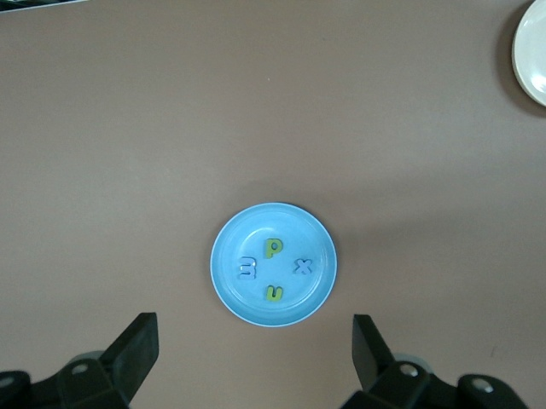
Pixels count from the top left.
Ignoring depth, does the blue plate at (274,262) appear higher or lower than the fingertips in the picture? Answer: higher
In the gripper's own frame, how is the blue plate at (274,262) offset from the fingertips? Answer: right: 0.7 centimeters; down: 6.0 centimeters; forward: 37.6 centimeters
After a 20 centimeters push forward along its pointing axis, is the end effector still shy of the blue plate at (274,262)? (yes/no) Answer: yes
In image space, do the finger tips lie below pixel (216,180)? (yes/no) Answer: yes
